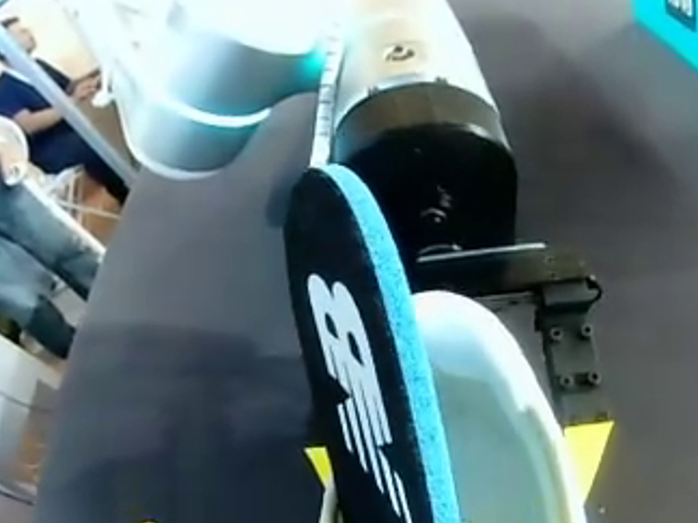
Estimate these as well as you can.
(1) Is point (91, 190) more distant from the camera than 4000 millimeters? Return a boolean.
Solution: false
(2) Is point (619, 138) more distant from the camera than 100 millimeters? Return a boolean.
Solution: true
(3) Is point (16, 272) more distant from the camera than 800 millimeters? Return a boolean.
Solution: true
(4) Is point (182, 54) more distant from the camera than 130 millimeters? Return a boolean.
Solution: true
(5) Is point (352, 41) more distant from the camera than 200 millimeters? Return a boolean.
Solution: true
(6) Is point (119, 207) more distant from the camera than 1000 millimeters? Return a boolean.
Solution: true
